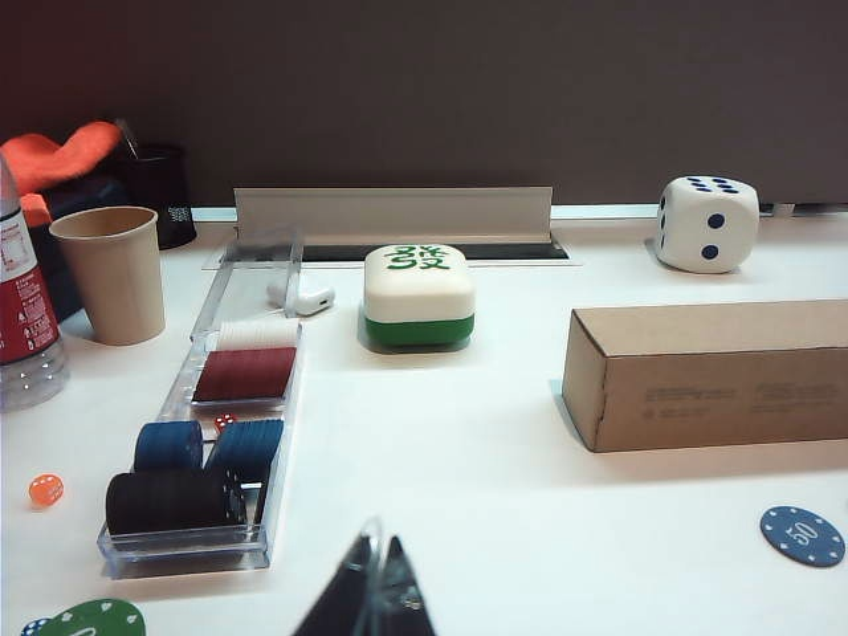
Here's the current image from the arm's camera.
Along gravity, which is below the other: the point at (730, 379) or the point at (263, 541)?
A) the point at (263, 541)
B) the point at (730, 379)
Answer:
A
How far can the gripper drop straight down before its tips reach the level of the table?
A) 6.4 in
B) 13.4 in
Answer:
A
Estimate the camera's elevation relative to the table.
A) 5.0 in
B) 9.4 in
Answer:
B
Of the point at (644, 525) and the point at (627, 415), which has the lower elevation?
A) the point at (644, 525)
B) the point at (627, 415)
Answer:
A
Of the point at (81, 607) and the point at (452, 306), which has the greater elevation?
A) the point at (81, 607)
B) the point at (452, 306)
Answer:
B
